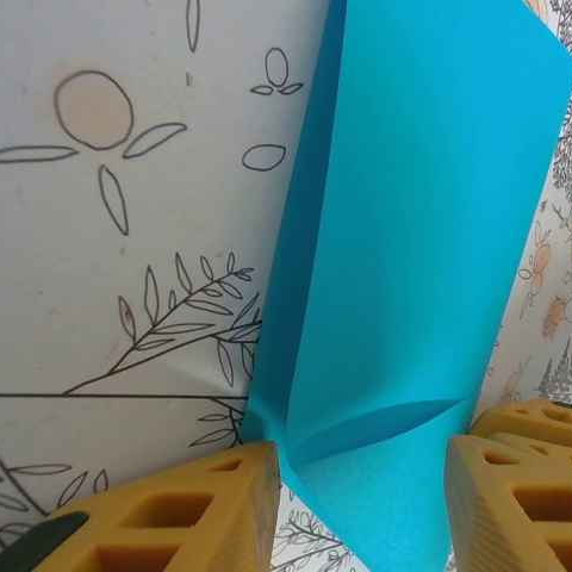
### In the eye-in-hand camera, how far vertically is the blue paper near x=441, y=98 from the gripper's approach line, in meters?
0.065 meters up

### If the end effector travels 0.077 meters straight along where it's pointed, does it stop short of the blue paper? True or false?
False

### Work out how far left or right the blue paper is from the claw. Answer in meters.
0.016 meters right

